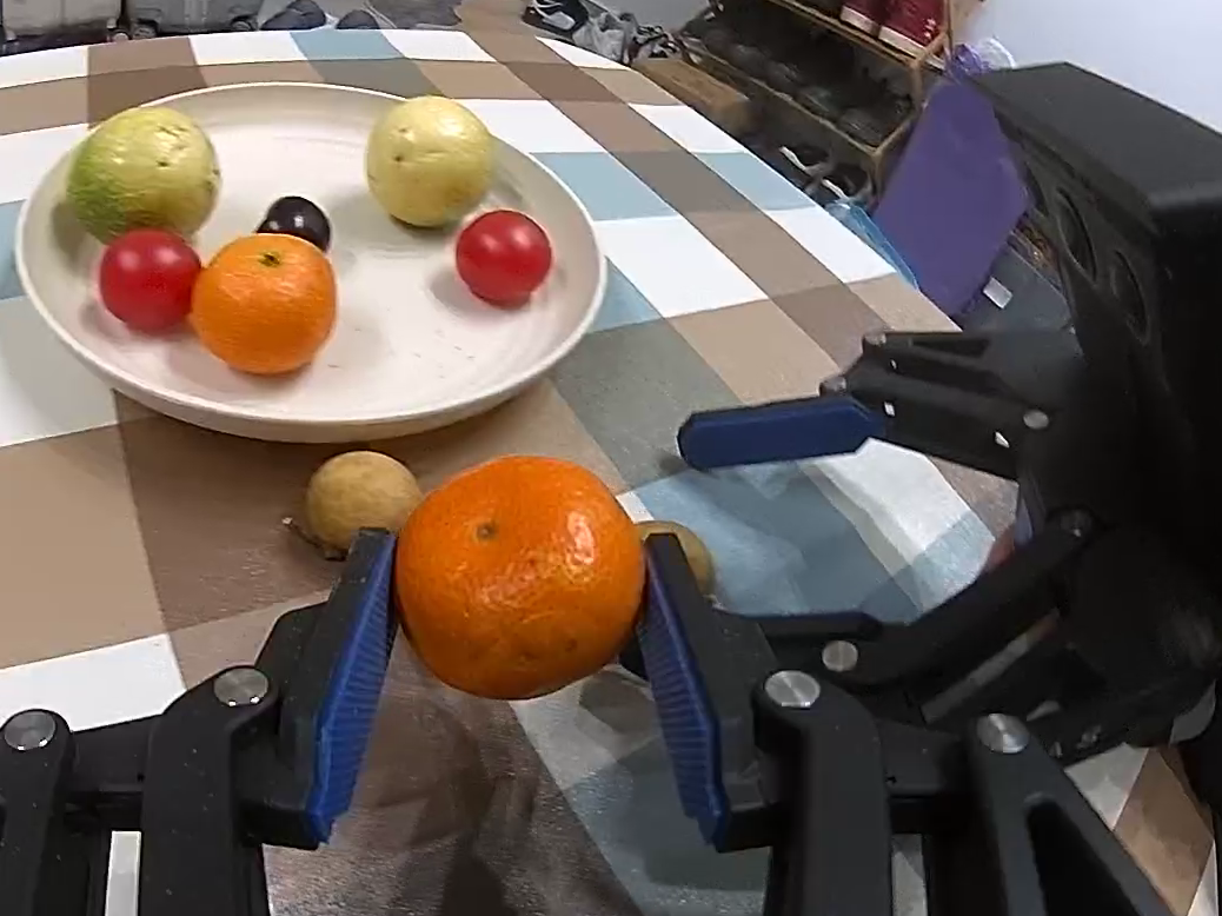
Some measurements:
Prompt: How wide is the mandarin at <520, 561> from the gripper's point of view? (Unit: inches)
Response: 1.6 in

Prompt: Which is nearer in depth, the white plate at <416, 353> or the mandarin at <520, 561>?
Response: the mandarin

